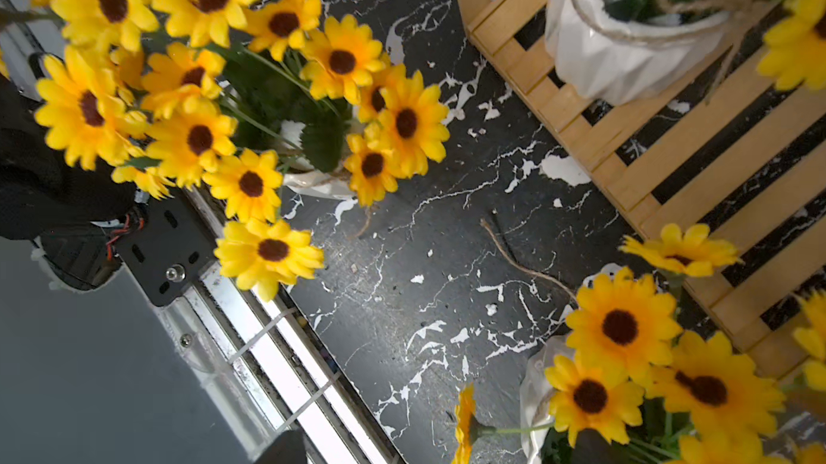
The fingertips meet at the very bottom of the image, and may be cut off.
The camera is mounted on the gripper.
the wooden bar at column 800, row 266 left or right of hand:
right
shift to point the fingers at the white pot at column 621, row 63 (centimeters; count left and down as positive):
-9, -7
remaining gripper advance to the wooden bar at column 800, row 266 (centimeters):
14
the white pot at column 621, row 63 approach depth from the jaw tips (centimeters):
14
